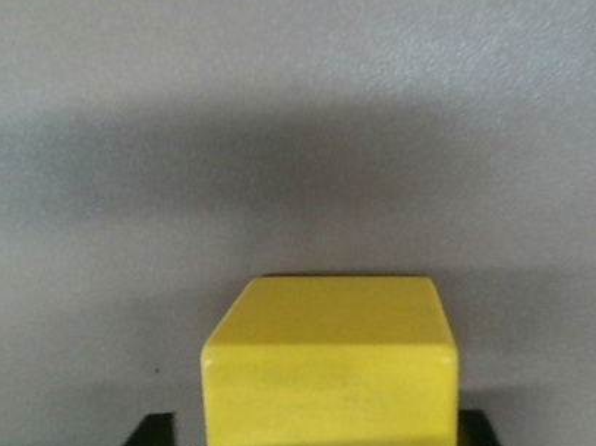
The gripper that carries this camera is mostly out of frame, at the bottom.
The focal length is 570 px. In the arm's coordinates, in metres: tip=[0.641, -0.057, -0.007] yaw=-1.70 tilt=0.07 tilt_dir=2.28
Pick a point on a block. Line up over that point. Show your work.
Block: at (331, 370)
Spot straight below the gripper: (316, 429)
Offset right in the image ≈ 0.008 m
Offset up in the image ≈ 0.037 m
Image right, in the arm's axes = (cos(yaw), sin(yaw)) = (cos(-1.70), sin(-1.70)) = (-0.129, -0.992)
Image up, in the arm's axes = (-sin(yaw), cos(yaw)) = (0.992, -0.129)
Move = offset right × image right + offset up × image up = 0.008 × (-0.129, -0.992) + 0.037 × (0.992, -0.129) = (0.036, -0.013) m
New position = tip + move = (0.641, -0.057) + (0.036, -0.013) = (0.677, -0.070) m
Length of the move = √(0.036² + (-0.013)²) = 0.038 m
Already lined up (within 0.02 m)? 0.038 ≥ 0.02, so no
